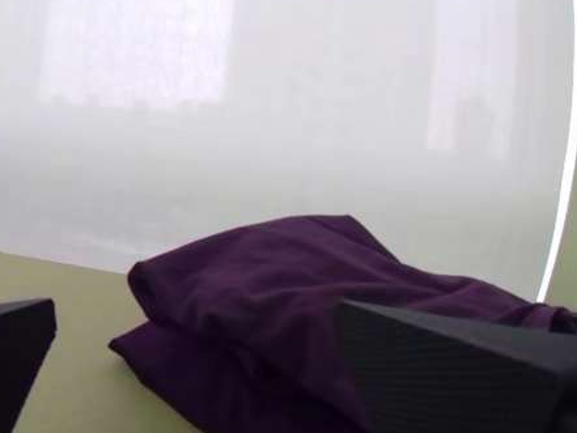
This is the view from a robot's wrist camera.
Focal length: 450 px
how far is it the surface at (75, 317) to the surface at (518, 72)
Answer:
I'd say 74.6 centimeters.
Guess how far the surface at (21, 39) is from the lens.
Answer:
Around 58.7 centimeters.
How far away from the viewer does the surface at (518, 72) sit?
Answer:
The depth is 66.7 centimeters.
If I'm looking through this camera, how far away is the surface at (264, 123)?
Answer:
Estimated at 64.9 centimeters.
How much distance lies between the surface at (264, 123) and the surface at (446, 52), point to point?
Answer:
It comes to 31.6 centimeters.
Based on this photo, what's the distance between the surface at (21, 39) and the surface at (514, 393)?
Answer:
About 76.4 centimeters, straight-line.
